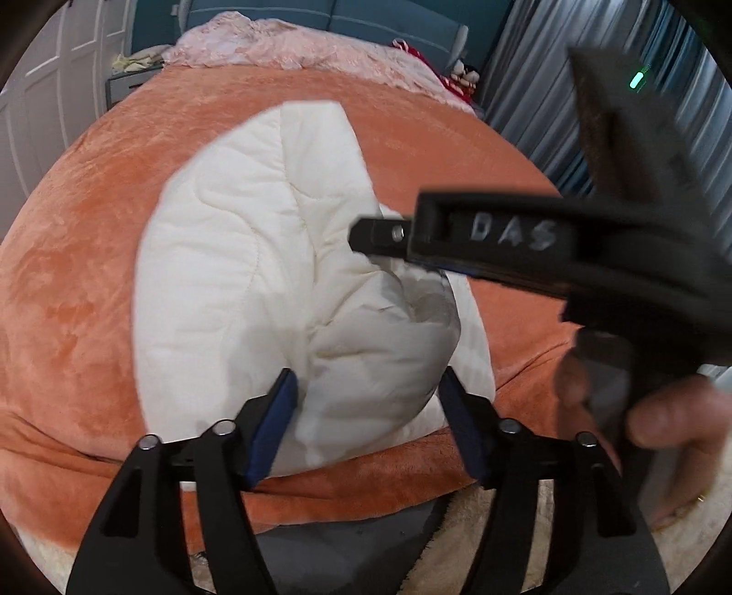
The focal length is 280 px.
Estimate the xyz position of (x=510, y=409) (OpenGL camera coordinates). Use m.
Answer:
(0.174, -0.134, -0.286)

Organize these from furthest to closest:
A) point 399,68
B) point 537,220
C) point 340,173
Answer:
1. point 399,68
2. point 340,173
3. point 537,220

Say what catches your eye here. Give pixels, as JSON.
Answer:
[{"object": "orange bed cover", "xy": [68, 274]}, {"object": "cream quilted jacket", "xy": [238, 256]}]

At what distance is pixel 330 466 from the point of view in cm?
21.8

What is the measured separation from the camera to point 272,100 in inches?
24.83

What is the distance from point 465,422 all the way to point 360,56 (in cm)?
165.4

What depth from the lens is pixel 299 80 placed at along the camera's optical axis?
829mm

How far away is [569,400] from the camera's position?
0.07 meters

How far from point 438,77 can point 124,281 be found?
188.0 centimetres

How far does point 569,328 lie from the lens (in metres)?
0.40

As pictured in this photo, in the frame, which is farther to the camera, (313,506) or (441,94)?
(441,94)

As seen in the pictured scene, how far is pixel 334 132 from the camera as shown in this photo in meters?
0.17

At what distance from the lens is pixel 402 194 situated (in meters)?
0.47

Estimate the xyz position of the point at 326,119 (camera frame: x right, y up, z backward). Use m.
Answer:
(-0.029, 0.131, -0.176)

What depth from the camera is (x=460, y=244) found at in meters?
0.07

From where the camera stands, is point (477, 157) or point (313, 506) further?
point (477, 157)

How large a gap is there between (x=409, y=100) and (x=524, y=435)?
1390mm

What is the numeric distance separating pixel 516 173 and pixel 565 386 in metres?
1.04
